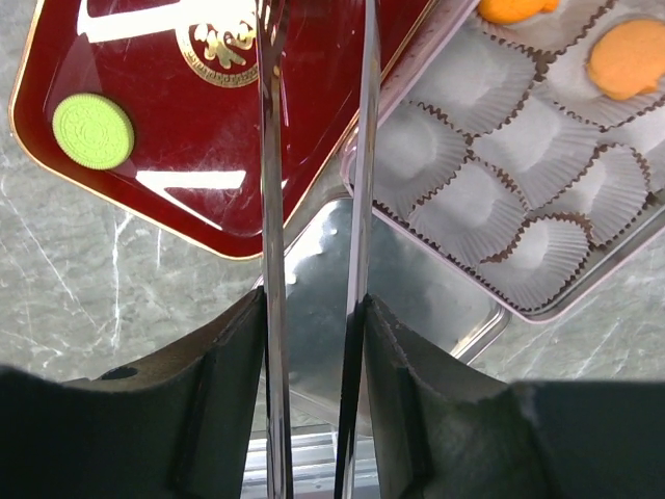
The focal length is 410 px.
Left/right offset of the small green cookie at (94, 130) with respect to the end effector?
[a] left by 13.7 centimetres
[b] right by 13.7 centimetres
-> [a]
From the wrist camera, does the orange cookie at (627, 61) show up left or right of the gripper?
[a] left
[b] right
-> [b]
Is the red tray at (135, 52) within 5 centimetres of the gripper's line of approach?
[a] Yes
[b] No
-> [b]
